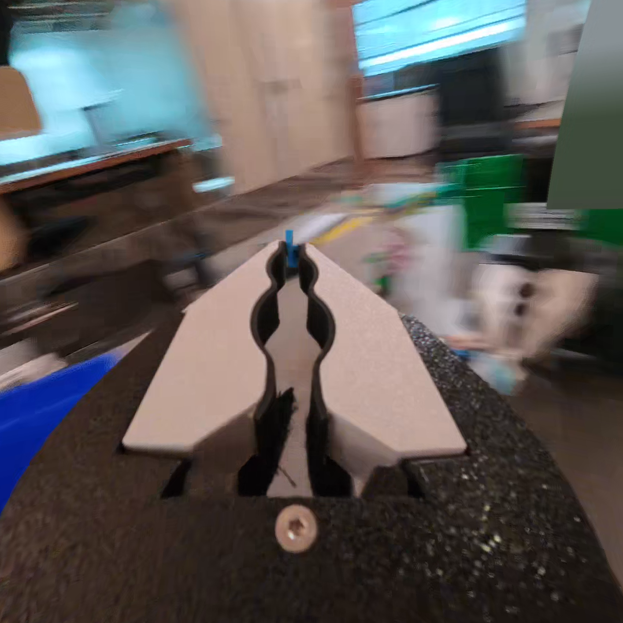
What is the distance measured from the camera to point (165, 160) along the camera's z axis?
164.2cm

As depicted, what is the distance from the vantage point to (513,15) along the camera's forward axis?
4503mm

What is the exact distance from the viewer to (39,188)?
54.04 inches

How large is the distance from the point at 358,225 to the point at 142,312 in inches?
18.35

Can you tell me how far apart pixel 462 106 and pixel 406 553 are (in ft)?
8.311

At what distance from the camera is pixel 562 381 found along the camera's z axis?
335mm

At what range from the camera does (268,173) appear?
461.4 cm

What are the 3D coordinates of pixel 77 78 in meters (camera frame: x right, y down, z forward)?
(-2.139, -2.139, 2.934)

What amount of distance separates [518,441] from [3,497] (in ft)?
1.302

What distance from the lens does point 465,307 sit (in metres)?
0.448

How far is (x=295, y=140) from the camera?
15.482 ft

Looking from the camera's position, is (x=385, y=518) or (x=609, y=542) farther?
(x=609, y=542)

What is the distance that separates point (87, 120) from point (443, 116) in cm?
222.6

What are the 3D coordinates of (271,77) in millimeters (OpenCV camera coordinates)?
(-511, -2966, 4182)

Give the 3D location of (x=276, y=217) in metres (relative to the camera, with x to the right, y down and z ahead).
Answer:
(-0.342, -0.906, 3.233)

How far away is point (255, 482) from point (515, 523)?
0.872 feet

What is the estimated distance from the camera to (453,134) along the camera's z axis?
2.214 m

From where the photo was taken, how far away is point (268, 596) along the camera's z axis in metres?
0.047

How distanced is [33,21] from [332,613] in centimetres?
452.9

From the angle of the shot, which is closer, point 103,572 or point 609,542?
point 103,572
